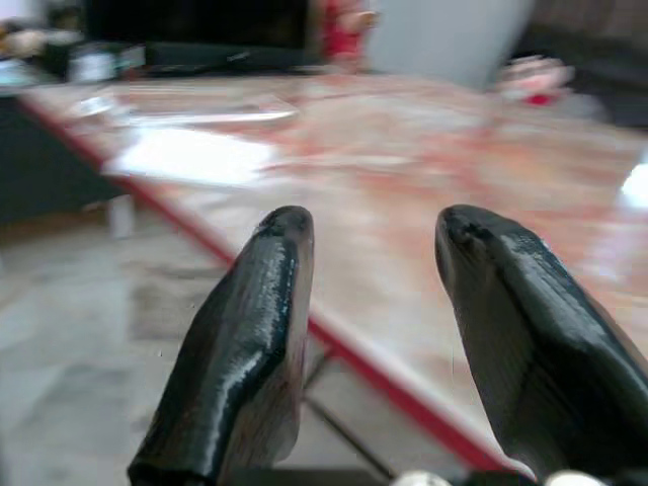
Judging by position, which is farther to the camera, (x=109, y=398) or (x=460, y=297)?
(x=109, y=398)

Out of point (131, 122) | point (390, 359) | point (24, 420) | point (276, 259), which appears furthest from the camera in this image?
point (24, 420)

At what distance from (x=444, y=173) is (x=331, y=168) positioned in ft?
0.34

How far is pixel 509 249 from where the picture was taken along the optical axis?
0.07m

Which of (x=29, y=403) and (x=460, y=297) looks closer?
(x=460, y=297)

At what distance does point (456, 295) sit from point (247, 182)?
0.784 ft

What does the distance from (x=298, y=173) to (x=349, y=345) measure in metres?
0.18

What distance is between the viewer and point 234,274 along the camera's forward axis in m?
0.07

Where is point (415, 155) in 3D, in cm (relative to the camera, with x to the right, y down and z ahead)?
(9.0, -7.8, 40.6)

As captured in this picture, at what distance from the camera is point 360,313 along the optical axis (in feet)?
0.65

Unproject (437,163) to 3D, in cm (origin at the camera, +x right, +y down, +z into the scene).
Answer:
(10.9, -6.8, 39.3)

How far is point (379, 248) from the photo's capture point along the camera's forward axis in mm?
247

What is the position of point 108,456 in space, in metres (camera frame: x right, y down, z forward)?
(-0.426, 0.438, 0.810)

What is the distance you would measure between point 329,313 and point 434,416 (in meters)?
0.06

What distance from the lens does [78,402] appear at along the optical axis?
889 millimetres

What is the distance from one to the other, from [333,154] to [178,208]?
0.535 feet

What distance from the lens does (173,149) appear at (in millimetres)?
330

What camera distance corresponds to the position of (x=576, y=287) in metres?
0.06

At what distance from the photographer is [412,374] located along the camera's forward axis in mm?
169

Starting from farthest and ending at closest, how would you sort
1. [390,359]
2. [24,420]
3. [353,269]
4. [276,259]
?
1. [24,420]
2. [353,269]
3. [390,359]
4. [276,259]

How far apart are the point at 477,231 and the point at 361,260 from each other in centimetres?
15.7

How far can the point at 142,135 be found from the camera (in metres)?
0.35

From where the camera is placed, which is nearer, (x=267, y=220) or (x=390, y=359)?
(x=267, y=220)
